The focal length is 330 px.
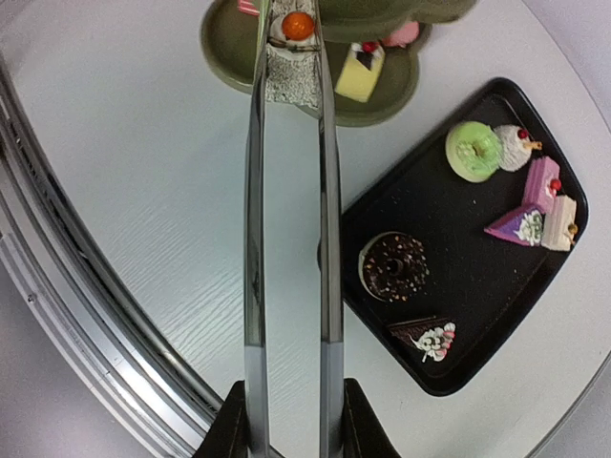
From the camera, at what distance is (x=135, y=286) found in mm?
309

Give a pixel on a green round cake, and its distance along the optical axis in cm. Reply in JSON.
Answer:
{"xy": [470, 149], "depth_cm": 30.3}

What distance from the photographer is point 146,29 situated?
0.31 metres

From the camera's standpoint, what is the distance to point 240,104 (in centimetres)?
32.1

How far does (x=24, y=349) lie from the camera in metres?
0.28

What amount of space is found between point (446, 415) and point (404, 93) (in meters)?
0.38

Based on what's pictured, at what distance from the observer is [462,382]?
1.020ft

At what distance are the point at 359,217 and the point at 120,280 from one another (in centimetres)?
25.8

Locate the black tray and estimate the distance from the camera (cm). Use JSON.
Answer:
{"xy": [449, 239], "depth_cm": 33.6}

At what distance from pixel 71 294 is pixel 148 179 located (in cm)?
15.2

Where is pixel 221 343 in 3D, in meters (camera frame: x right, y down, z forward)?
(-0.079, 0.116, 0.315)

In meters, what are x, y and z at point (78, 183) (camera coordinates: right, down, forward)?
(-0.244, -0.051, 0.306)

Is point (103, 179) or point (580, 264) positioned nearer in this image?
point (103, 179)

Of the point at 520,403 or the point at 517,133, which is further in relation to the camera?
the point at 520,403

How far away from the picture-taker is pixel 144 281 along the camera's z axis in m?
0.31

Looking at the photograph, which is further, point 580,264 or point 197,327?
point 580,264

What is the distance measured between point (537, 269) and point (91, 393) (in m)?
0.56

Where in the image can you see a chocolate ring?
(393, 268)

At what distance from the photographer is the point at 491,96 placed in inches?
13.62

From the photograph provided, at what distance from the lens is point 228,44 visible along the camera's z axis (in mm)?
315
